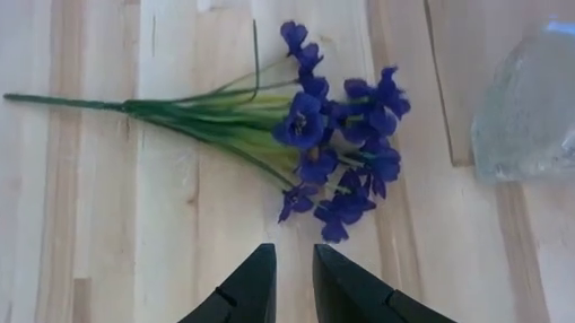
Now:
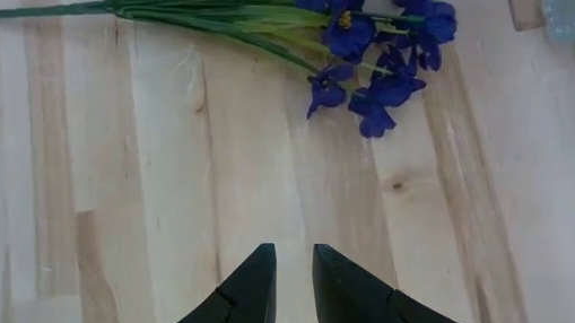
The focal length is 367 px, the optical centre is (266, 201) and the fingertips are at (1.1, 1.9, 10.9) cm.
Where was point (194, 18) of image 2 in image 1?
[194, 129]
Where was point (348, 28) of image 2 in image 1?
[315, 160]
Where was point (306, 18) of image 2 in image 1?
[282, 146]
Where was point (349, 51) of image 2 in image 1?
[315, 178]
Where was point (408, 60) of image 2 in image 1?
[363, 184]
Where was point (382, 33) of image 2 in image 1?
[343, 163]
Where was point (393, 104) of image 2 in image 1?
[348, 220]
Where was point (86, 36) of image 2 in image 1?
[101, 127]
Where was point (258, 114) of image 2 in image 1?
[239, 211]
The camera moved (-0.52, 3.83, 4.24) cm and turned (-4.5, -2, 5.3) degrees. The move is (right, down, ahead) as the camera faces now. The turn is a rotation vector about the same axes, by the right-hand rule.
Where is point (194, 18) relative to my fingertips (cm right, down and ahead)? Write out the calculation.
Match in image 1: (194, 129)
Lens distortion: small
With the camera's turn undone = (194, 129) rotated by (4.5, 2, -5.3) degrees = (198, 106)
Parallax in y = 106 - 18 = 88 px
Pixels from centre = 106 - 201 = -95 px
Depth = (focal length * move down - pixels from centre * move ahead) / parallax = (367 * 3.83 - (-95) * 4.24) / 88 = (1405.61 - (-402.8)) / 88 = 1808.41 / 88 = 20.6 cm
Right of the camera = (x - centre x) * depth / focal length = (194 - 266) * 20.6 / 367 = -4.0 cm
Down from the camera = (y - centre y) * depth / focal length = (18 - 201) * 20.6 / 367 = -10.3 cm
From the fingertips = (right, down, depth) - fingertips = (-4.0, -10.3, 20.6) - (1.1, 1.9, 10.9) = (-5.1, -12.2, 9.7) cm
Would the fingertips close on that exact spot? no
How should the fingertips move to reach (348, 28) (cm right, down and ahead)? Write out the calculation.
Match in image 1: (315, 160)
Lens distortion: small
With the camera's turn undone = (315, 160) rotated by (4.5, 2, -5.3) degrees = (323, 125)
Parallax in y = 125 - 28 = 97 px
Pixels from centre = 125 - 201 = -76 px
Depth = (focal length * move down - pixels from centre * move ahead) / parallax = (367 * 3.83 - (-76) * 4.24) / 97 = (1405.61 - (-322.24)) / 97 = 1727.85 / 97 = 17.8 cm
Right of the camera = (x - centre x) * depth / focal length = (348 - 266) * 17.8 / 367 = 4.0 cm
Down from the camera = (y - centre y) * depth / focal length = (28 - 201) * 17.8 / 367 = -8.4 cm
From the fingertips = (right, down, depth) - fingertips = (4.0, -8.4, 17.8) - (1.1, 1.9, 10.9) = (2.9, -10.3, 6.9) cm
Would the fingertips close on that exact spot? no
